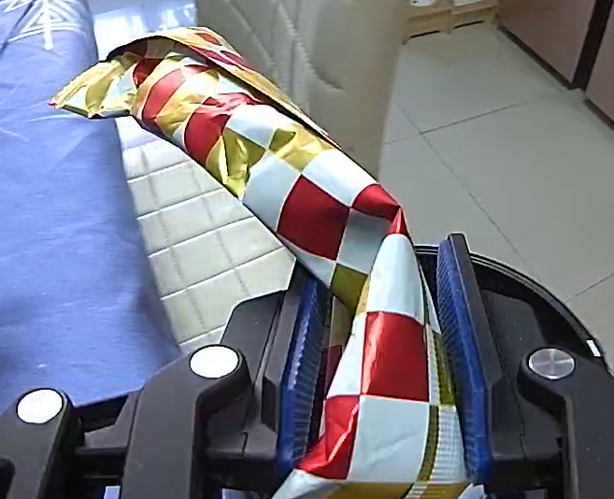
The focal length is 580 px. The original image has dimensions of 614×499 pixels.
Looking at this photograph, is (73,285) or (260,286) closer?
(73,285)

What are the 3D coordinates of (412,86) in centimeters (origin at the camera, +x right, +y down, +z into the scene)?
(30.0, -46.2, 157.6)

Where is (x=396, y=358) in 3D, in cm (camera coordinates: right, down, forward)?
(1.3, 1.6, 8.2)

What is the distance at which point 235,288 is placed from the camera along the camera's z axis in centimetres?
64.7

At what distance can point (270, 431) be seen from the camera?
0.248ft

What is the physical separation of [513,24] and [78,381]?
5.859 ft

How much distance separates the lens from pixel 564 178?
133.3cm

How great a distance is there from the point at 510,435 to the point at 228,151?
75 millimetres

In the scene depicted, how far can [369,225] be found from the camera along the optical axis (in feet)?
0.317

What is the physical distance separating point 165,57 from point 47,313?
0.171 meters

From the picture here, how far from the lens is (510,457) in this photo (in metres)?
0.067

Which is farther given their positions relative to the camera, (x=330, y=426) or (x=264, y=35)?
(x=264, y=35)

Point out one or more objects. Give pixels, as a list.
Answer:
- bin (539, 294)

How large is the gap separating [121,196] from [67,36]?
0.611ft

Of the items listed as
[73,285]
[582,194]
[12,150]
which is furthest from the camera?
[582,194]

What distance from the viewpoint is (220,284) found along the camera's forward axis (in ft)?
2.132

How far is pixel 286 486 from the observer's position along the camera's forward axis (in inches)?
2.90

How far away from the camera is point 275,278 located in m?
0.654
